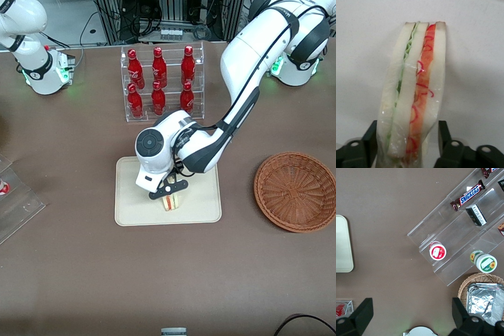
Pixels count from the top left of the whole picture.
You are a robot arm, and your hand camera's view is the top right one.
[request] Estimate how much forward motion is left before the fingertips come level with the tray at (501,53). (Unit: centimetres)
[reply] Estimated 4.2 centimetres.
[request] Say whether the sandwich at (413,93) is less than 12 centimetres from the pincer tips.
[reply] yes
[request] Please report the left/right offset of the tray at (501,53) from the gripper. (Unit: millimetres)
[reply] Around 102 millimetres to the right.
